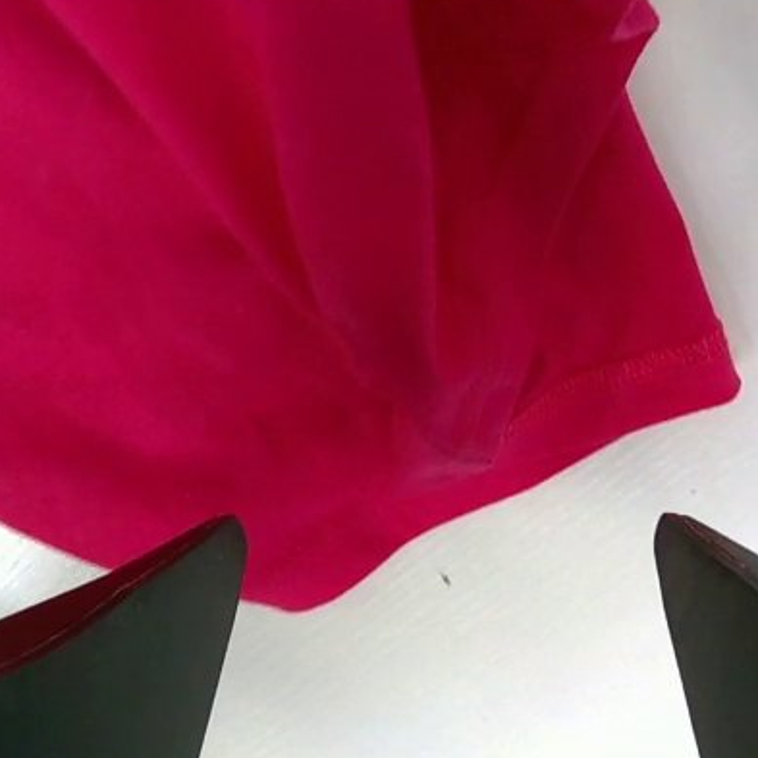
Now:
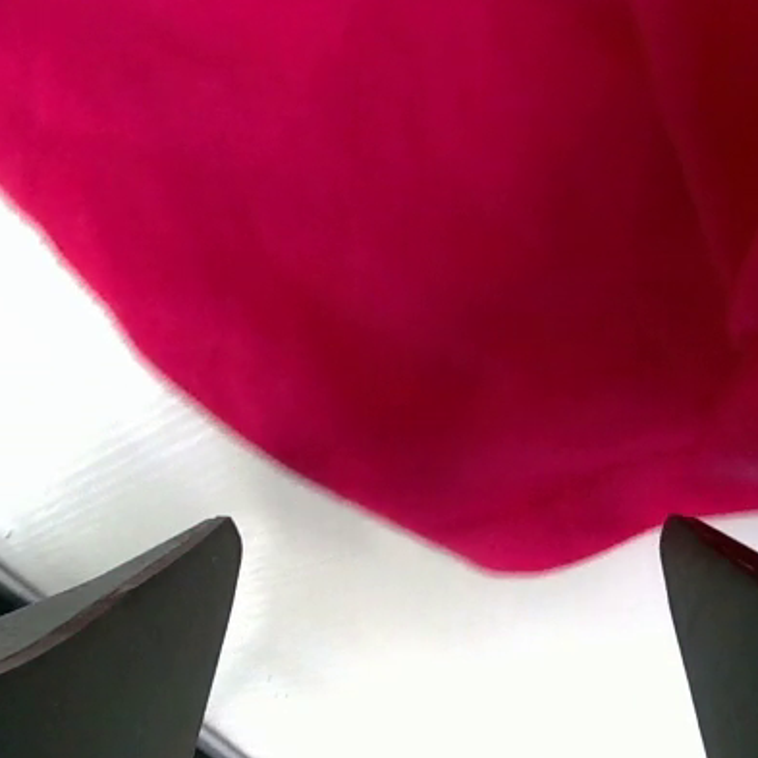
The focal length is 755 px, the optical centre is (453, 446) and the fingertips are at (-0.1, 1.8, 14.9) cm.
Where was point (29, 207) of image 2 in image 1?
out of view
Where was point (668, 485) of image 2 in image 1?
[397, 504]
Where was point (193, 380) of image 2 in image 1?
[31, 523]
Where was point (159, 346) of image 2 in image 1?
[1, 506]
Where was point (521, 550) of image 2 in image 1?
[312, 585]
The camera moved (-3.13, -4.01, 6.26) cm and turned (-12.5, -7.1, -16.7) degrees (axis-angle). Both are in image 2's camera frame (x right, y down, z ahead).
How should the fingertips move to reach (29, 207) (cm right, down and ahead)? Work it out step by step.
Match in image 1: out of view, so can't triangulate
Depth ≈ 13.1 cm
Right of the camera = (x − centre x) × depth ÷ focal length = (29 − 453) × 13.1 ÷ 755 = -7.4 cm
Down from the camera = (y − centre y) × depth ÷ focal length = (207 − 446) × 13.1 ÷ 755 = -4.1 cm
From the fingertips = (right, down, depth) − fingertips = (-7.4, -4.1, 13.1) − (-0.1, 1.8, 14.9) = (-7.3, -5.9, -1.8) cm
Between the fingers? no
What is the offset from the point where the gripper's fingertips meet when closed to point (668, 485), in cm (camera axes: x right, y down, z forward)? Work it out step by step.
Match in image 1: (397, 504)
Lens distortion: small
Without the rotation = (397, 504) rotated by (12.5, 7.1, 16.7) degrees = (499, 336)
Shift in x = 499 − 668 = -169 px
Pixels from centre = 499 − 453 = 46 px
Depth = (focal length × move right − pixels from centre × move ahead) ÷ shift = (755 × (-3.13) − 46 × 6.26) ÷ (-169) = (-2363.15 − 287.96) ÷ (-169) = -2651.11 ÷ (-169) = 15.7 cm
Right of the camera = (x − centre x) × depth ÷ focal length = (668 − 453) × 15.7 ÷ 755 = 4.5 cm
Down from the camera = (y − centre y) × depth ÷ focal length = (485 − 446) × 15.7 ÷ 755 = 0.8 cm
From the fingertips = (right, down, depth) − fingertips = (4.5, 0.8, 15.7) − (-0.1, 1.8, 14.9) = (4.6, -1.0, 0.8) cm
Between the fingers? maybe
